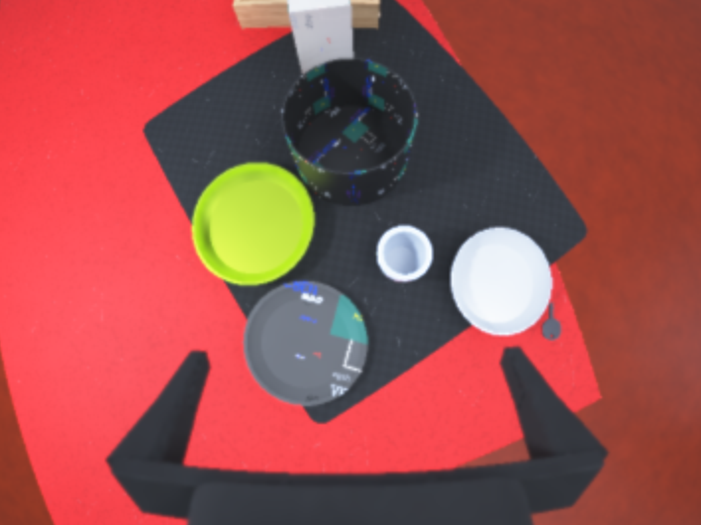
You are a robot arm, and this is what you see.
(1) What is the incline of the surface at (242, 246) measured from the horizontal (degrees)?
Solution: approximately 0°
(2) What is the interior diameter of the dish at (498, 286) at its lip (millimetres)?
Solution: approximately 113mm
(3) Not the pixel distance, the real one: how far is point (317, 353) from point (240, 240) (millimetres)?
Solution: approximately 152mm
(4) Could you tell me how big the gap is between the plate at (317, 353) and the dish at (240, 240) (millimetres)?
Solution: approximately 11mm
